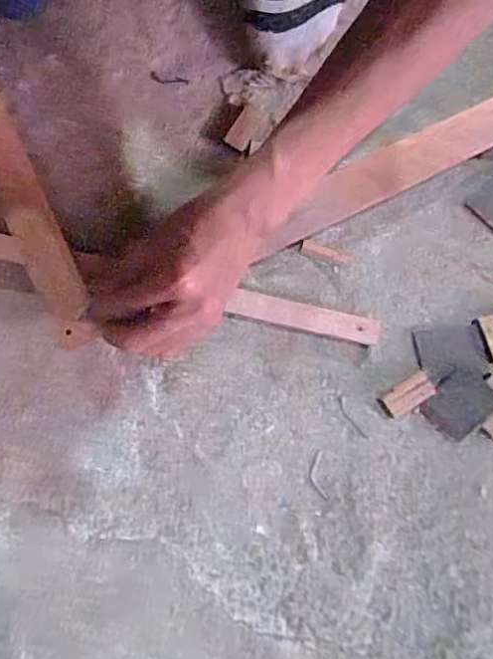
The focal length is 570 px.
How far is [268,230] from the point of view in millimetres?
396

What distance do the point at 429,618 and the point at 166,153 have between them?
38.3 centimetres

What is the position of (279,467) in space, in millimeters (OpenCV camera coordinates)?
(18, 92, 465)

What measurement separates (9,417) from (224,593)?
0.195 m

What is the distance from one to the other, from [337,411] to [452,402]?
8.4 centimetres

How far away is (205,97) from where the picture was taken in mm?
467

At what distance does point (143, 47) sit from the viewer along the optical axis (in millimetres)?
455

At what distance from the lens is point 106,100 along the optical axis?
44.8 cm

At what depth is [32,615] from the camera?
16.86 inches

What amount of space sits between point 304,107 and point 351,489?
0.278 meters

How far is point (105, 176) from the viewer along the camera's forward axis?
1.443ft

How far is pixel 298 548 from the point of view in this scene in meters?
0.464

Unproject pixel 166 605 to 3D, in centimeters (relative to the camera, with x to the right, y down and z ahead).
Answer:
(-6.1, 18.1, 44.1)

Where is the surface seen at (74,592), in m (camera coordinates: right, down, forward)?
(-0.126, 0.176, 0.434)

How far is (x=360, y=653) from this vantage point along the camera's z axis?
0.468 meters

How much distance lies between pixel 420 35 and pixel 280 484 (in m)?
0.321

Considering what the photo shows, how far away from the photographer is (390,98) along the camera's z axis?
360mm

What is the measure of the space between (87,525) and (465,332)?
0.318 meters
